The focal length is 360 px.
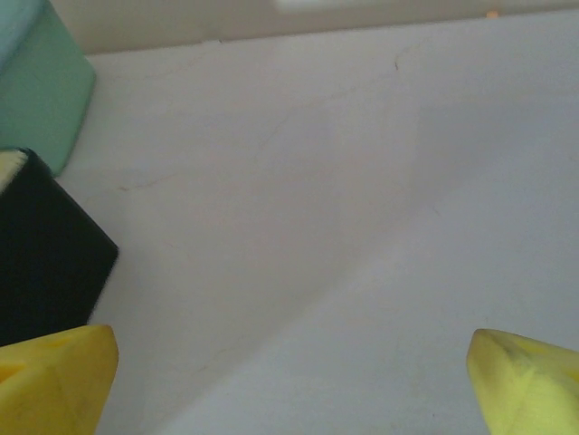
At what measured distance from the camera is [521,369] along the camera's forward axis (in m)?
0.07

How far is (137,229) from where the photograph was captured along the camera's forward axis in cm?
24.6

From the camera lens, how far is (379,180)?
23.3 cm

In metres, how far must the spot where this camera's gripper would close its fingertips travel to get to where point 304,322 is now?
0.09

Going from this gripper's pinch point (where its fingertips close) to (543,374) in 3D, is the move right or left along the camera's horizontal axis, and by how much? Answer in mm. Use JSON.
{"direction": "right", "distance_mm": 48}

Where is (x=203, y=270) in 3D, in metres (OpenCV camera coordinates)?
(-0.051, 0.032, 0.214)

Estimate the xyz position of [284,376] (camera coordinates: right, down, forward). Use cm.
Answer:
(-0.2, 7.5, 16.8)

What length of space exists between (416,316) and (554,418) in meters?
0.11

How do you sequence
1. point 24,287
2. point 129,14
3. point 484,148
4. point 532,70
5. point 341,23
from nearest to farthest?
point 24,287 → point 484,148 → point 532,70 → point 341,23 → point 129,14

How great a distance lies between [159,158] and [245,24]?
24.0 centimetres

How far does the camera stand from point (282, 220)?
0.23 meters

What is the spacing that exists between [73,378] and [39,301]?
120mm

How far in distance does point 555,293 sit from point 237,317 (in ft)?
0.52

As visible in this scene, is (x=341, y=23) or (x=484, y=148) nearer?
(x=484, y=148)

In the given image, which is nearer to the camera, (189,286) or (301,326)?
(301,326)

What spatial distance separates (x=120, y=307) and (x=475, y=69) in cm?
32.0

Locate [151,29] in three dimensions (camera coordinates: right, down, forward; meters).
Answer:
(-0.179, -0.246, 0.462)

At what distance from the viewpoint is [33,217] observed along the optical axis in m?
0.17

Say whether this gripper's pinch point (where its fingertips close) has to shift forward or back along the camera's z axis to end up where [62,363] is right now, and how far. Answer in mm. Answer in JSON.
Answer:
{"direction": "back", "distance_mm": 20}

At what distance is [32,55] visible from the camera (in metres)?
0.30

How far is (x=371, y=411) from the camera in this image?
152 mm

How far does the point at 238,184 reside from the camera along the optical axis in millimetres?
256

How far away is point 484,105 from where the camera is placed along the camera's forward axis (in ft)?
0.86

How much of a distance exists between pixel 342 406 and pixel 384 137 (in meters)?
0.18

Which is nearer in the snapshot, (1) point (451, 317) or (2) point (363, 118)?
(1) point (451, 317)

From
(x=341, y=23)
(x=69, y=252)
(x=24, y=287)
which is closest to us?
(x=24, y=287)

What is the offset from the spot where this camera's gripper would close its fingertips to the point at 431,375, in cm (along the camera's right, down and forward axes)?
(6.3, 3.6, 6.3)
